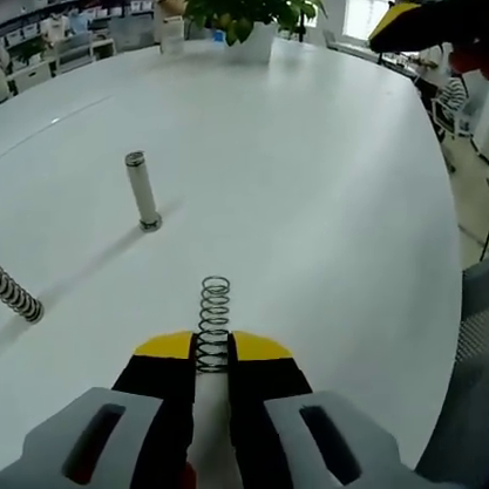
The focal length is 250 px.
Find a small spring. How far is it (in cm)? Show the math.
Pixel: (214, 316)
Opposite edges: (198, 323), (228, 325)
Apparent span = sqrt((228 - 198)^2 + (325 - 323)^2) = 30 px
Real span ≈ 1.6 cm
Distance = focal length * real span / apparent span = 250 * 1.6 / 30 = 13.3 cm
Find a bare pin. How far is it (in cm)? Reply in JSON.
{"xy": [142, 191], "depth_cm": 15.0}
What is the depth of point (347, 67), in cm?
75.4
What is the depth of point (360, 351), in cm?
11.0
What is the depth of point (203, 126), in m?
0.287
